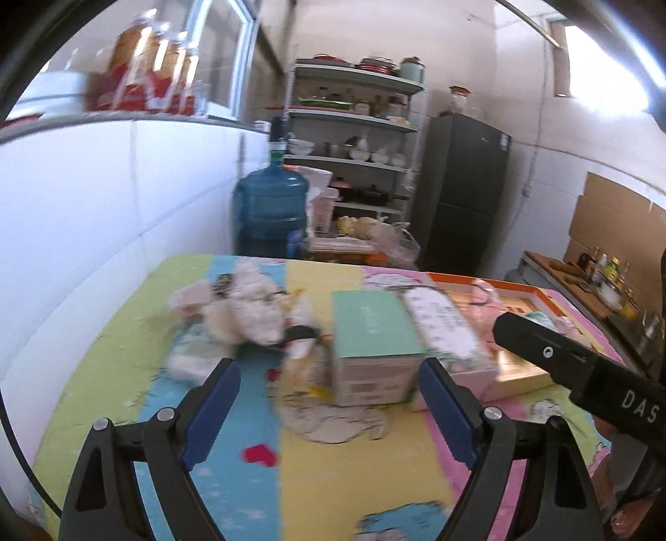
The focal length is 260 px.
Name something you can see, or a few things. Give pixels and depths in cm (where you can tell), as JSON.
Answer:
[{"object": "mint box", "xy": [370, 329], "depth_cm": 20.3}, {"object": "floral tissue pack", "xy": [449, 333], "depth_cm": 21.9}, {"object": "shelf rack", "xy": [358, 137], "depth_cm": 181.8}, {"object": "blue water jug", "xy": [270, 212]}, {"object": "dark fridge", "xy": [462, 192], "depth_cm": 164.2}, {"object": "pale soft packet", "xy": [187, 358], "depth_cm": 20.3}]

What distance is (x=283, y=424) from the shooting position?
18.9 centimetres

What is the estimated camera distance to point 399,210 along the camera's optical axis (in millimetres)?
1910

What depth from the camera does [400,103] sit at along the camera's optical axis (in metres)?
1.678

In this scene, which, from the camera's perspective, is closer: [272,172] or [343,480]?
[343,480]

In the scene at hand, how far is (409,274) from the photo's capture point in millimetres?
452

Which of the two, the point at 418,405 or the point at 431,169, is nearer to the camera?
the point at 418,405

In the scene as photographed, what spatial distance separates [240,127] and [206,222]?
0.432 meters

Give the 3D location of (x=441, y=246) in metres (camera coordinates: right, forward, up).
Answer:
(0.884, 1.885, 0.348)

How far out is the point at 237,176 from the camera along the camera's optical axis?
822mm

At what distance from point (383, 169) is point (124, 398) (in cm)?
219.6

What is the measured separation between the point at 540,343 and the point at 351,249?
3.007ft

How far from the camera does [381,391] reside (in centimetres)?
20.1

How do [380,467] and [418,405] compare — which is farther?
[418,405]

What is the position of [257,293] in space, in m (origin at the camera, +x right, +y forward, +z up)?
(-0.064, 0.217, -0.002)

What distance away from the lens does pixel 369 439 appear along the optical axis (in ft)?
0.603

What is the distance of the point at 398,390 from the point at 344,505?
10.7 centimetres

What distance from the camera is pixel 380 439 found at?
18.4 cm
